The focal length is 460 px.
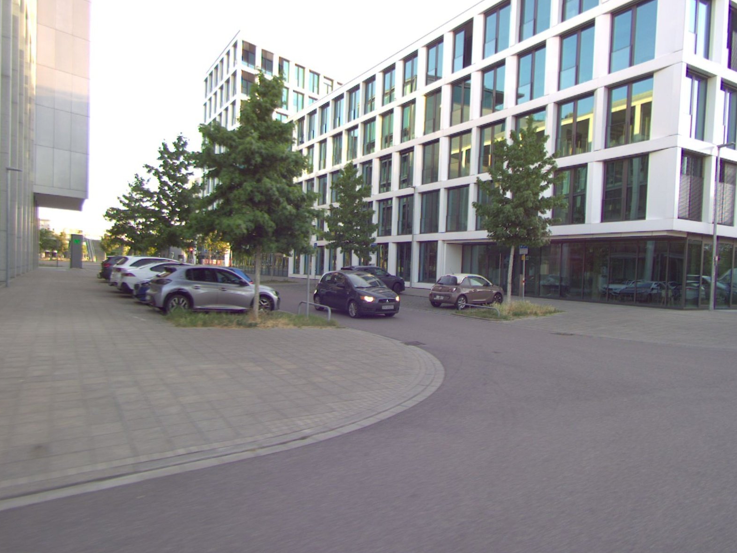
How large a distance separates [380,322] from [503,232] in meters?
7.76

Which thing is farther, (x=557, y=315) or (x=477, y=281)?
(x=477, y=281)

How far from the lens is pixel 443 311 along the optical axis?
17783 mm

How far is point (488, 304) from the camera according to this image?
59.9 feet

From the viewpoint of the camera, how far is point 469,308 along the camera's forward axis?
59.0 feet

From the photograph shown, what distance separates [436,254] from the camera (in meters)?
31.7

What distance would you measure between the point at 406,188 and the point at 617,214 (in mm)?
15668

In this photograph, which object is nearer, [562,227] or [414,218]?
[562,227]

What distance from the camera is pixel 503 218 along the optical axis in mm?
18212

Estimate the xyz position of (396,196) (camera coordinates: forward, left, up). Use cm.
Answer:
(3627, -226, 604)

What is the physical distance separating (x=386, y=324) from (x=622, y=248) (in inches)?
1940

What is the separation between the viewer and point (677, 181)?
20887 mm

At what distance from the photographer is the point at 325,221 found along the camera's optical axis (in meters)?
28.4

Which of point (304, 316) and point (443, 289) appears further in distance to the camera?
point (443, 289)

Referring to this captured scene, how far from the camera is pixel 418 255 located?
3415cm

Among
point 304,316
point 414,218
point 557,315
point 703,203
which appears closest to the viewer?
point 304,316

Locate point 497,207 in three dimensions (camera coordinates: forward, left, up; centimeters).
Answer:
(1786, -500, 255)

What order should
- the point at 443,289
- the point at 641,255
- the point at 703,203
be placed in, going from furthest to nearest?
the point at 641,255 > the point at 703,203 > the point at 443,289

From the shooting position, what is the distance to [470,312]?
56.7 ft

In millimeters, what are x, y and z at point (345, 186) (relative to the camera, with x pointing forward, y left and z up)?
(28225, 1380, 5290)

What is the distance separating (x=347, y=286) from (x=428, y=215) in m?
18.8

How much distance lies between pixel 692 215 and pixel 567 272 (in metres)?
40.4

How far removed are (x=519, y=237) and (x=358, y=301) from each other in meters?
7.33
